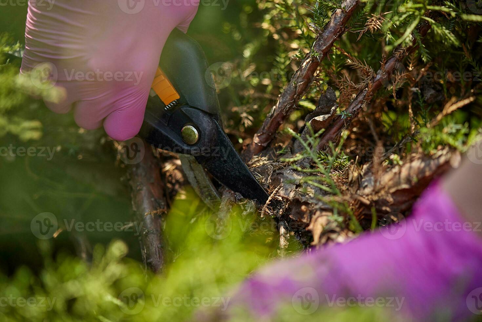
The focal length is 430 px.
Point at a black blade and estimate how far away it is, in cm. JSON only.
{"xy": [231, 168], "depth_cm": 24.8}
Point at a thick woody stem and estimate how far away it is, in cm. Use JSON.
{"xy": [149, 207], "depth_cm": 28.0}
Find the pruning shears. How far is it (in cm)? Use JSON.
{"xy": [194, 116], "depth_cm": 24.2}
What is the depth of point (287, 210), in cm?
23.4
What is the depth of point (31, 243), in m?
0.30
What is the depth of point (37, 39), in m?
0.23
